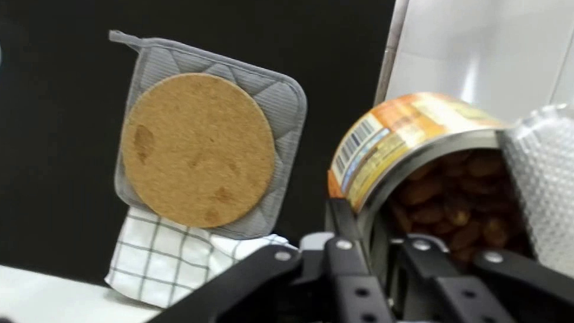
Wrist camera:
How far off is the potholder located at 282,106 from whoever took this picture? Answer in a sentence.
The potholder located at 282,106 is at a depth of 50.6 cm.
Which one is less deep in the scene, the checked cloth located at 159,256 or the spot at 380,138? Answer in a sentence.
In the depth comparison of the checked cloth located at 159,256 and the spot at 380,138, the closer one is the spot at 380,138.
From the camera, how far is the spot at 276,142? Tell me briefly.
The spot at 276,142 is at a depth of 51.2 cm.
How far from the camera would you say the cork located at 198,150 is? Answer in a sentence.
From the viewpoint of this photo, the cork located at 198,150 is 50.9 cm away.
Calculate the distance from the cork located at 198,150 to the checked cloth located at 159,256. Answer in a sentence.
The Euclidean distance from the cork located at 198,150 to the checked cloth located at 159,256 measures 15.1 cm.
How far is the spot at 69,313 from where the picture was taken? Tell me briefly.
The depth of the spot at 69,313 is 53.6 cm.
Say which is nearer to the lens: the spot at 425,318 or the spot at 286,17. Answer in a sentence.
Weighing the spot at 425,318 against the spot at 286,17 for camera distance, the nearer is the spot at 425,318.
